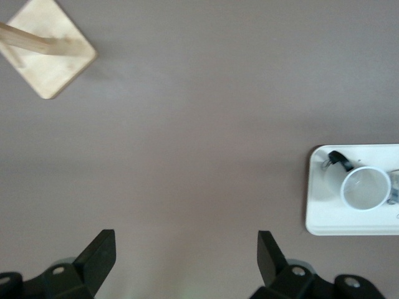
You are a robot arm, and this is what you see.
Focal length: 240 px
> Does the gap between the lens and the cup at (366, 188) exceed 30 centimeters?
Yes.
> In this picture, how far from the camera is the spot at pixel (45, 222)? Report lengths in cm.
60.6
> So how far away from us is the spot at pixel (28, 54) in this picture? Report lengths in cm.
51.2
> What's the range from the camera to the spot at pixel (14, 264)? Report lengths in cm.
63.5
> Say the depth of the spot at pixel (133, 166). Report lengths in cm.
56.7
> I want to know how far the cup at (366, 188) is from the spot at pixel (14, 264). Report lengths in cm.
89.0
> Estimate how far from the lens the spot at pixel (70, 236) is. Report lengths in cm.
61.1
> From where this photo was taken, how far away is the spot at pixel (181, 222)? Report lengths in cm.
59.3
